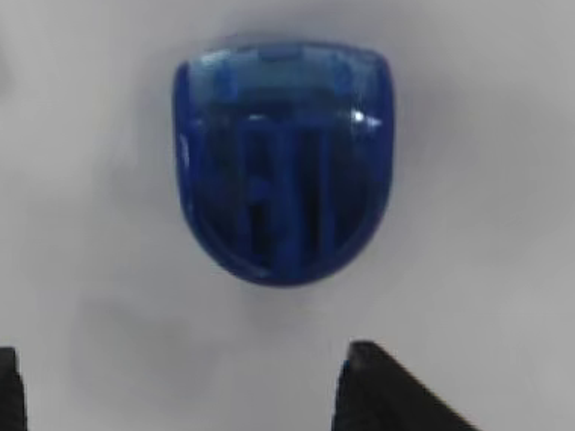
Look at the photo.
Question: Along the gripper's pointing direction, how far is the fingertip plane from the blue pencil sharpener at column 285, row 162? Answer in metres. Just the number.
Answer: 0.017

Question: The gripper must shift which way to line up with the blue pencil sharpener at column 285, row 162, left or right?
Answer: right

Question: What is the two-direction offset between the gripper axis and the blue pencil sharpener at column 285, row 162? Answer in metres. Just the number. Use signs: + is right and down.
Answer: (0.019, -0.029)

